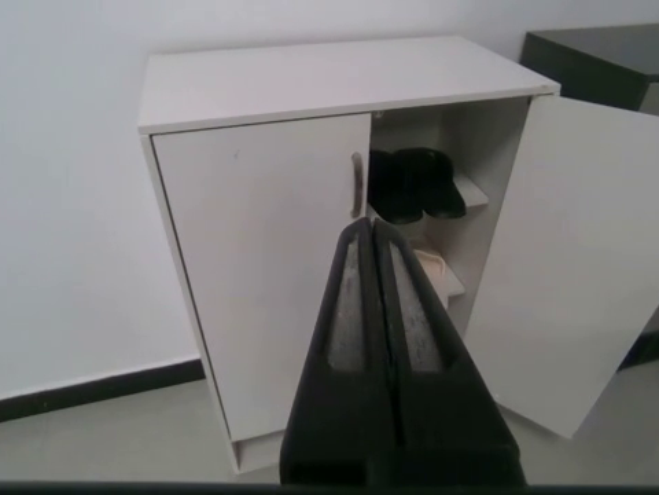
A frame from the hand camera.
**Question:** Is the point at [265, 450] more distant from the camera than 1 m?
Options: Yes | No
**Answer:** No

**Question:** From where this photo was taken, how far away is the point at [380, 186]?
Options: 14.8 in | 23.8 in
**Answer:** 23.8 in

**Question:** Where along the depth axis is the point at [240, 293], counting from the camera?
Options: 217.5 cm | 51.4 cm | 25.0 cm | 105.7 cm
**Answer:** 51.4 cm

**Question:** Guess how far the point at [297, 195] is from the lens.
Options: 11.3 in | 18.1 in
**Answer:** 18.1 in

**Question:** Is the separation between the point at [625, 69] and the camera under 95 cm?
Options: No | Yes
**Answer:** Yes

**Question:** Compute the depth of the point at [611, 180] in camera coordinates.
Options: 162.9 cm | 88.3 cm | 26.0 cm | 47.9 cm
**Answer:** 47.9 cm

